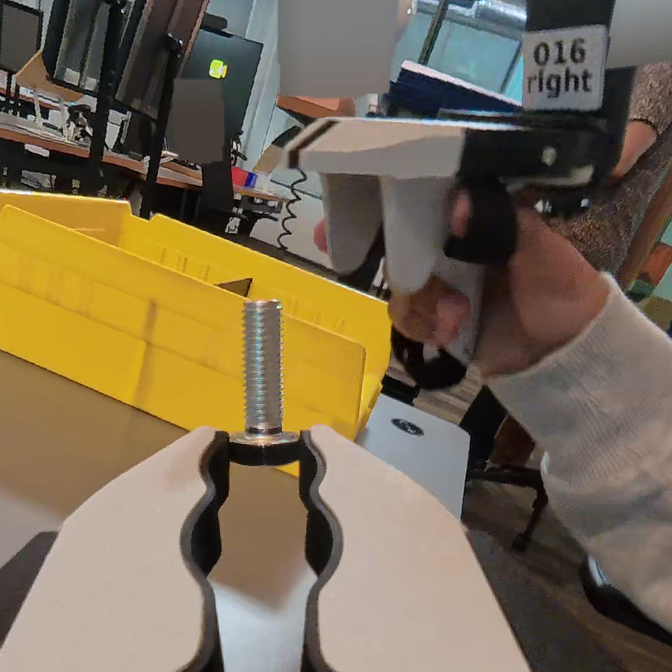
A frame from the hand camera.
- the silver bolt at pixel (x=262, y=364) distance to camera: 5.0in.
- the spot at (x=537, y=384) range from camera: 11.9in.
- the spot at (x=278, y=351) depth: 5.1in.
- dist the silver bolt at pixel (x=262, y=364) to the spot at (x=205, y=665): 2.9in.
